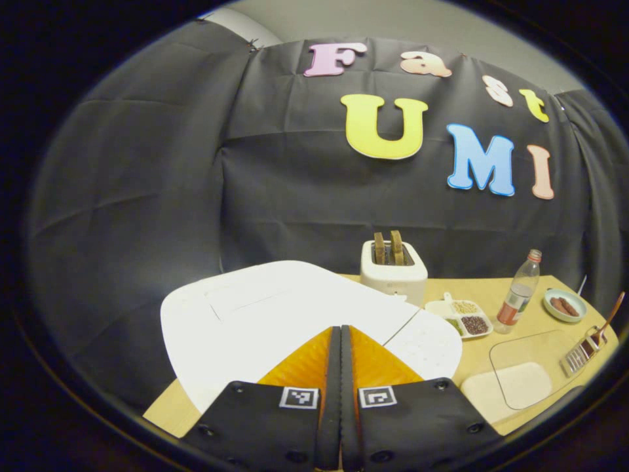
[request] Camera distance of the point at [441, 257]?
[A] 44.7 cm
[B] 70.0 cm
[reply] B
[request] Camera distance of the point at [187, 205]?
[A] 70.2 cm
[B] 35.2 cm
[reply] A
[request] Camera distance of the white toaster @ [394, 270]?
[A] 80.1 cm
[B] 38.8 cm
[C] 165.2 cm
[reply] B
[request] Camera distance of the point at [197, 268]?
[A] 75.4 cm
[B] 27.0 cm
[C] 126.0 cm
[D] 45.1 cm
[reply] A
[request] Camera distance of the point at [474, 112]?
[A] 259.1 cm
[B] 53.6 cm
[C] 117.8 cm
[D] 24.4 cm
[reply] B
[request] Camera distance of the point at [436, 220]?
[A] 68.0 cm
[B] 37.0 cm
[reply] A
